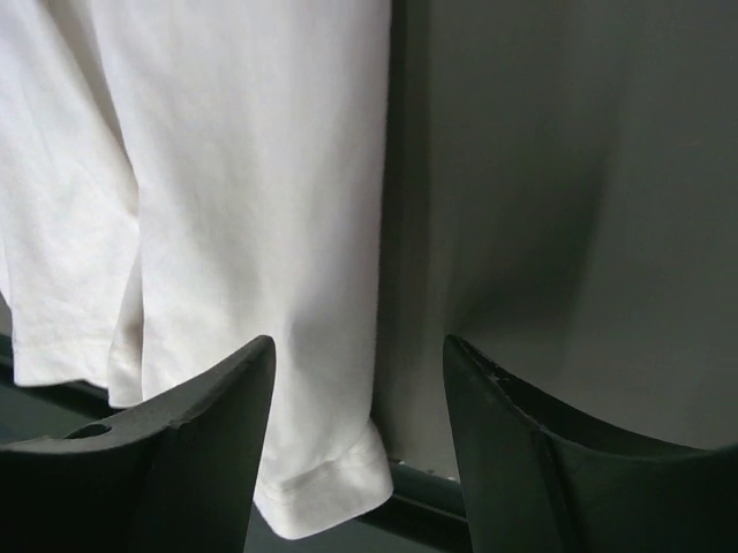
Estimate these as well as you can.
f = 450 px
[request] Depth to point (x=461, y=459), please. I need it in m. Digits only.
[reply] 0.119
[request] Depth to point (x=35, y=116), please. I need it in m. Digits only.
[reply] 0.181
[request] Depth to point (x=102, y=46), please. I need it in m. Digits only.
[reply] 0.152
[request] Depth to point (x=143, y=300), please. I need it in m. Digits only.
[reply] 0.178
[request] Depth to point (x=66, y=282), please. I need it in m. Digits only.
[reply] 0.215
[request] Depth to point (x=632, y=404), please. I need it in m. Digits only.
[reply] 0.139
